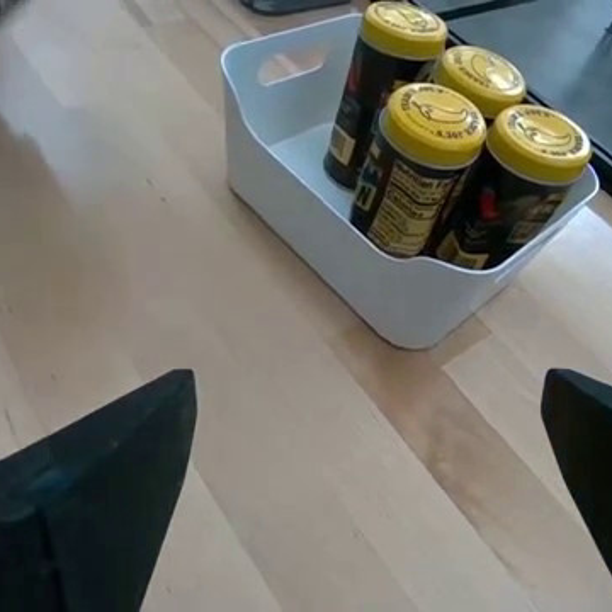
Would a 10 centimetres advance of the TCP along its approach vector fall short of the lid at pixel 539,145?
Yep
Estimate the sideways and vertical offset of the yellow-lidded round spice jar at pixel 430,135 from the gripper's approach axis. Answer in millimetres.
37 millimetres to the right; 40 millimetres up.
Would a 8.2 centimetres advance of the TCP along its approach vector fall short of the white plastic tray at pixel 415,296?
Yep
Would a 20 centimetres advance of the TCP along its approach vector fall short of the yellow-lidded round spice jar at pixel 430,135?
Nope
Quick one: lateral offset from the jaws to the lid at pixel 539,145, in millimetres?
91 millimetres to the right.
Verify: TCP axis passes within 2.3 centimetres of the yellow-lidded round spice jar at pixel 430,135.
Nope
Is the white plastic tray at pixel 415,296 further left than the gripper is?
Nope
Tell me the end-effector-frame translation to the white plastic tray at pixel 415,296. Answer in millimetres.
35 millimetres to the right; 36 millimetres down; 160 millimetres forward.
